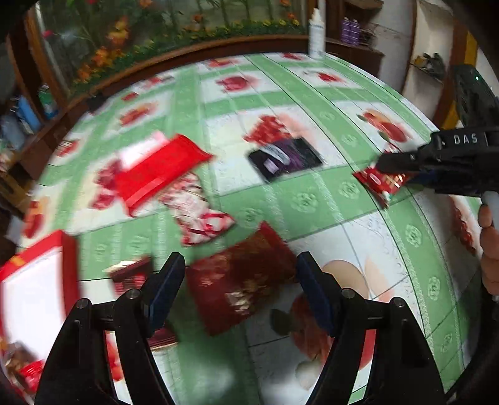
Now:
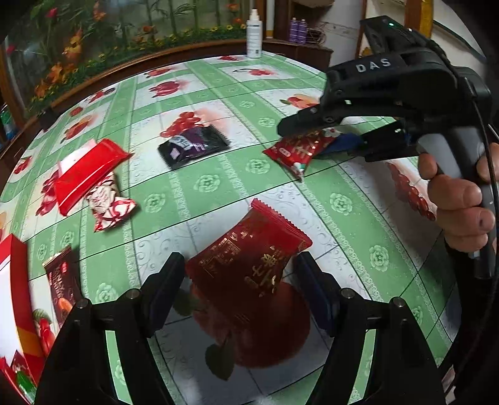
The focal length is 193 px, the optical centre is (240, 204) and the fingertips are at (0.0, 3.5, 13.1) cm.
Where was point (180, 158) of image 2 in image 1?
[278, 172]
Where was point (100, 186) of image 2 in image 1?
[184, 192]
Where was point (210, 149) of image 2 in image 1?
[305, 166]
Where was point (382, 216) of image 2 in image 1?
[440, 250]
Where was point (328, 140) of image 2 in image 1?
[412, 175]
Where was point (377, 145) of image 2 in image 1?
[447, 185]
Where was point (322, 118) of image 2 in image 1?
[418, 167]
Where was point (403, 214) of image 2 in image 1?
[455, 249]
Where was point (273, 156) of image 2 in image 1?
[362, 181]
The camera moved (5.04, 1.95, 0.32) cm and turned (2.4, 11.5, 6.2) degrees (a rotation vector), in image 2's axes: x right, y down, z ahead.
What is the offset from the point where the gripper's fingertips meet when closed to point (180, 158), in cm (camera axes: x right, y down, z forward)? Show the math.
Same point in image 1: (278, 172)
Lens distortion: small
Without the rotation = (278, 172) rotated by (-2.4, -11.5, -6.2) degrees = (236, 179)
Disparity in x = 236 - 180 = 56 px
Pixels from centre = 236 - 240 = -4 px
Depth = (focal length * move right - pixels from centre * move ahead) / disparity = (193 * 5.04 - (-4) * 0.32) / 56 = (972.72 - (-1.28)) / 56 = 974 / 56 = 17.4 cm
Right of the camera: about -5.7 cm
Down from the camera: about -4.4 cm
From the fingertips = (right, down, depth) - fingertips = (-5.7, -4.4, 17.4) - (0.0, 3.5, 13.1) = (-5.7, -7.9, 4.3) cm
Would closing now pinch that exact spot? no
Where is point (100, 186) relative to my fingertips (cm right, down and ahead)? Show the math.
Same point in image 1: (184, 192)
Lens distortion: too large to triangulate
Estimated depth: about 14.2 cm
Right of the camera: about -12.8 cm
Down from the camera: about -1.6 cm
From the fingertips = (right, down, depth) - fingertips = (-12.8, -1.6, 14.2) - (0.0, 3.5, 13.1) = (-12.8, -5.1, 1.1) cm
Would closing now pinch that exact spot? no
